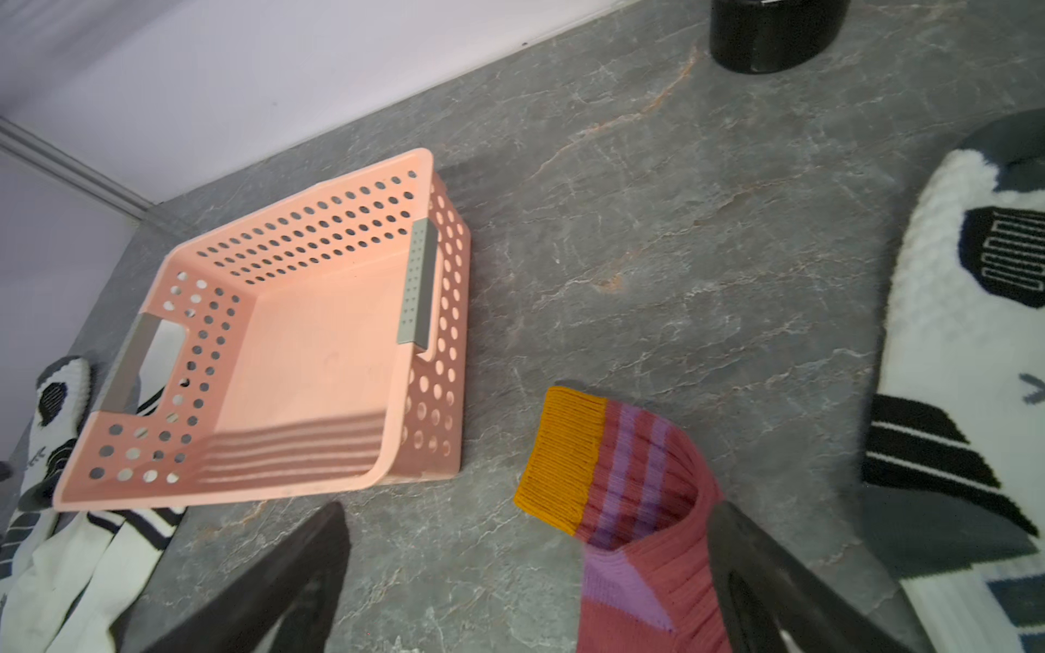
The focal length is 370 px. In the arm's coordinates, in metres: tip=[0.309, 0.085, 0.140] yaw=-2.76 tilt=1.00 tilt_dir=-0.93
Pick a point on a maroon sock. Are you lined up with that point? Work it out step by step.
Maroon sock: at (650, 507)
Going straight down, the gripper lands at: (610, 526)
Error right in the image ≈ 0.022 m
Error up in the image ≈ 0.009 m
Image right, in the arm's axes = (cos(yaw), sin(yaw)) = (cos(-2.76), sin(-2.76)) = (-0.928, -0.372)
Image up, in the arm's axes = (-sin(yaw), cos(yaw)) = (0.372, -0.928)
Move = error right * image right + error up * image up = 0.022 * (-0.928, -0.372) + 0.009 * (0.372, -0.928) = (-0.017, -0.017) m
Target = tip + move = (0.309, 0.085) + (-0.017, -0.017) = (0.292, 0.068) m
Distance to move = sqrt((-0.017)^2 + (-0.017)^2) = 0.024 m
Lined up (within 0.02 m)? 0.024 >= 0.02, so no
